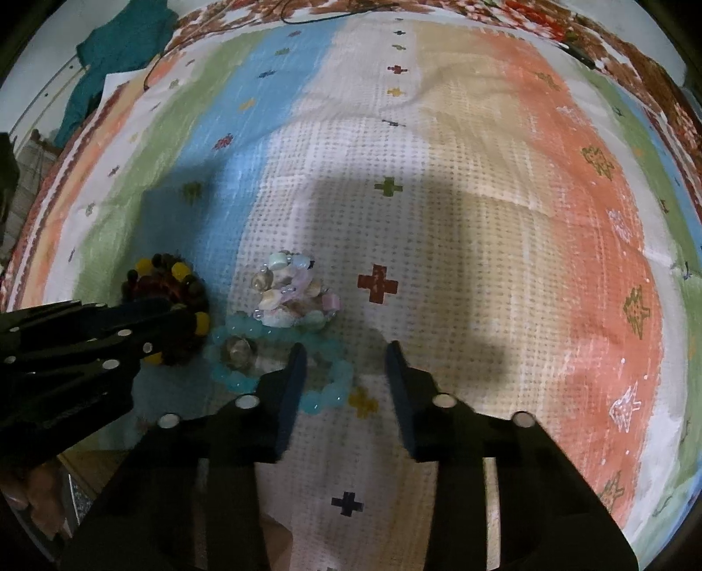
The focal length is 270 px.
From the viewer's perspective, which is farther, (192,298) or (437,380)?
(192,298)

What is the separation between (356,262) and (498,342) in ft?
0.27

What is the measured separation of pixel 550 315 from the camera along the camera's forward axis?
118 mm

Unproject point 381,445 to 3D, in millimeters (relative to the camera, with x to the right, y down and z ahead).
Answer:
(15, 74, 111)

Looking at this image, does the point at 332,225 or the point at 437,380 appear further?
the point at 332,225

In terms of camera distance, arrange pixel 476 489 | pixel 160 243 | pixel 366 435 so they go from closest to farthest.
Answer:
pixel 476 489
pixel 366 435
pixel 160 243

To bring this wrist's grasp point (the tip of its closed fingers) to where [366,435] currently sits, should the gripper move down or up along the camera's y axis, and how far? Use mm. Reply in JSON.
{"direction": "down", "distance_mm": 33}

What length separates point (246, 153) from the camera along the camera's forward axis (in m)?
0.17

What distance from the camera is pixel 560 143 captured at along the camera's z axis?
0.15 m

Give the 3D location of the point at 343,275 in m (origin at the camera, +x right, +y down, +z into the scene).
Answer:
(-0.003, -0.006, 0.137)

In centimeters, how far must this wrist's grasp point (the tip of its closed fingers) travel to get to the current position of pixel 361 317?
2.2

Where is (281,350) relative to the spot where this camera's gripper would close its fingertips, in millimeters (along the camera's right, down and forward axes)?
(-36, -5, 1)

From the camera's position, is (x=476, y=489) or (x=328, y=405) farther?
(x=328, y=405)

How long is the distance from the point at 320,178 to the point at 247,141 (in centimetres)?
8.2

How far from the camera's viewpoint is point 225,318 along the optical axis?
14.1cm

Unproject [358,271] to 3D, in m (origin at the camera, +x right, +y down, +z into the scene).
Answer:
(0.004, -0.008, 0.137)

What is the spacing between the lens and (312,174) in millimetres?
158

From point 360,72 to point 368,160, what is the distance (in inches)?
5.26

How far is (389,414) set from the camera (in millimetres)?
115

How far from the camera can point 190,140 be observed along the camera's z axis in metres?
0.20

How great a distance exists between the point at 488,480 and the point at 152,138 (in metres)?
0.42

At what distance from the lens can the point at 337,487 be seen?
0.11 m

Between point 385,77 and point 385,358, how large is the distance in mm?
236

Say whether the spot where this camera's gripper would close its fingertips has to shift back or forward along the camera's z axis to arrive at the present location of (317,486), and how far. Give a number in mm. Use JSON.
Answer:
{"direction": "back", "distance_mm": 21}

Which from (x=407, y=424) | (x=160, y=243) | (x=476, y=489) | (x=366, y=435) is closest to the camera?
(x=476, y=489)

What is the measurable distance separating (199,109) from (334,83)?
15.4 centimetres

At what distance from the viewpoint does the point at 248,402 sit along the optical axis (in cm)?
7.6
